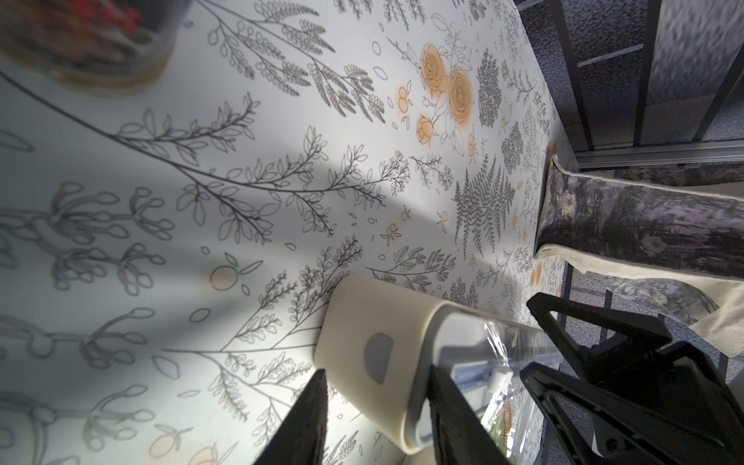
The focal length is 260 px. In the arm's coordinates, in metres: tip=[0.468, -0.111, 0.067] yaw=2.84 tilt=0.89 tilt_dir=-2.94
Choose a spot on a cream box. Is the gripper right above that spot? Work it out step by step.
Cream box: pixel (374, 363)
Spot straight below the gripper: (306, 337)
Gap right in the image ≈ 0.006 m
Gap up in the image ≈ 0.001 m
Image right, in the arm's axes = (cos(yaw), sin(yaw)) = (cos(2.84), sin(2.84)) = (-0.955, 0.297)
Image up, in the arm's axes = (-sin(yaw), cos(yaw)) = (-0.297, -0.955)
Move = gap right × image right + gap up × image up = 0.006 × (-0.955, 0.297) + 0.001 × (-0.297, -0.955) = (-0.006, 0.001) m
Goal = tip + move = (0.468, -0.111) + (-0.006, 0.001) = (0.462, -0.110) m
Length of the move = √((-0.006)² + 0.001²) = 0.006 m
Lined up (within 0.02 m)? 0.006 < 0.02, so yes
